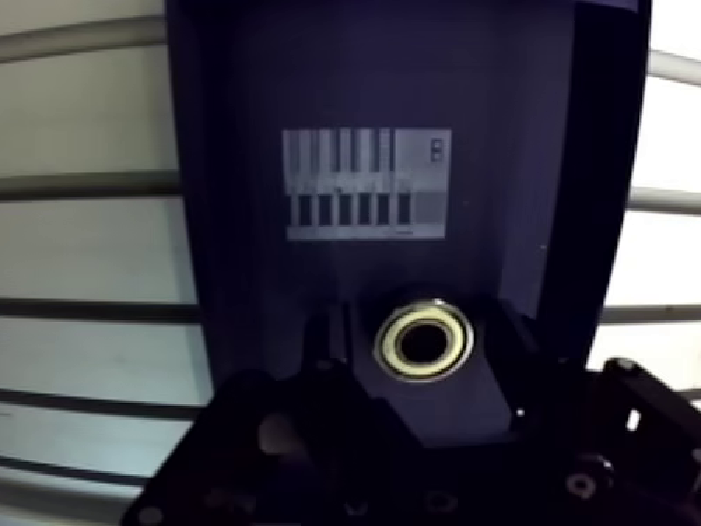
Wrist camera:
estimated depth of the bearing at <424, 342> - 7 inches
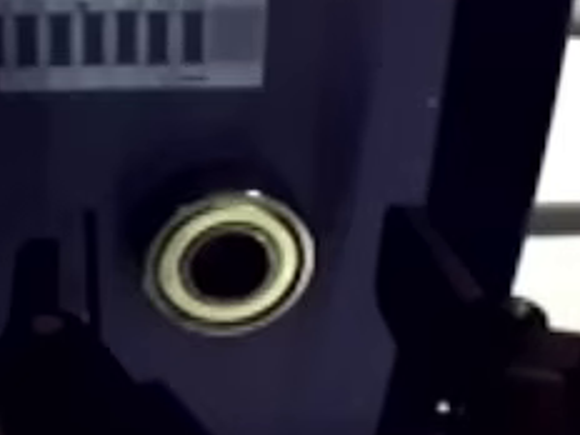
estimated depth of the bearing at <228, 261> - 8 inches
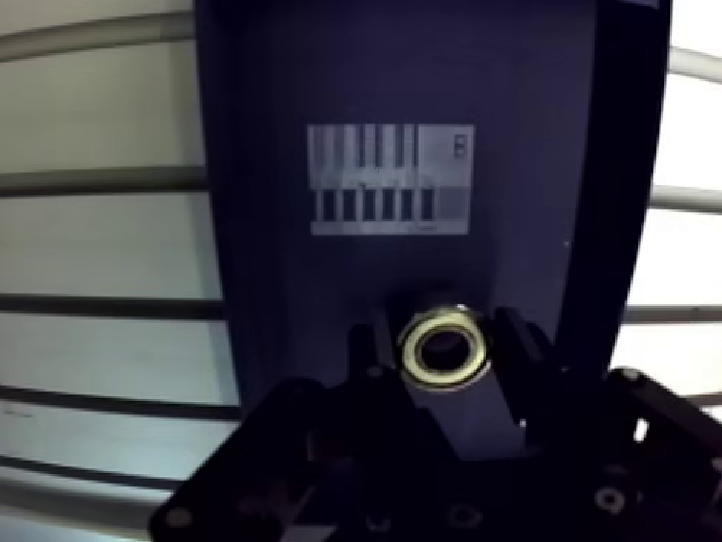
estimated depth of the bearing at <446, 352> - 7 inches
